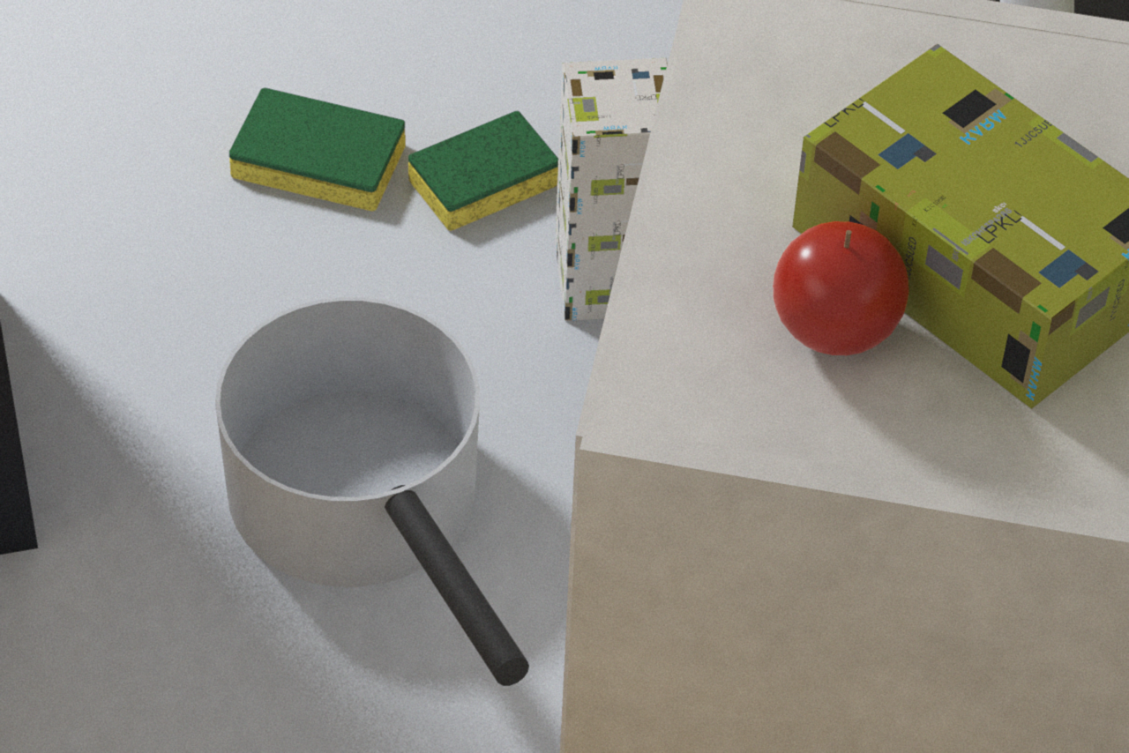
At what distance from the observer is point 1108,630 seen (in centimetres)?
151.7

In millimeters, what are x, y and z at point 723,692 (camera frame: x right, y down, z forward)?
(82, 162, 1618)

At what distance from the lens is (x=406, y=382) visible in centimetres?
213.1

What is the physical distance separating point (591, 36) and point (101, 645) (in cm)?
64.8

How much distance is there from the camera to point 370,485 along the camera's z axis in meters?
2.098

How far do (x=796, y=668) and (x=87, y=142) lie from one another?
90.3 centimetres

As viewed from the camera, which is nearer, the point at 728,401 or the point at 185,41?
the point at 728,401

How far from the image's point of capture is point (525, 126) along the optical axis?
2.283m

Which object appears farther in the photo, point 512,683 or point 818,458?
point 512,683

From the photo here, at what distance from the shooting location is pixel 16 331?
2180mm

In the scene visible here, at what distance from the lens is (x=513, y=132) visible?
227.9cm

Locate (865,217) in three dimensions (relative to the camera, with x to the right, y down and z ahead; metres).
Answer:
(0.146, -0.077, 1.531)

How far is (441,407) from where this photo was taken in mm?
2123

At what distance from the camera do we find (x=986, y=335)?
59.38 inches

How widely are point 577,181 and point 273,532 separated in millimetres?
308

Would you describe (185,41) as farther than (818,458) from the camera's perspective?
Yes

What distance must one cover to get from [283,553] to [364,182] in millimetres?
329

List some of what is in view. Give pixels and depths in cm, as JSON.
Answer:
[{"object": "pot", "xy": [355, 436], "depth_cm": 212.4}, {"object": "sponge", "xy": [483, 170], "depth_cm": 225.4}]
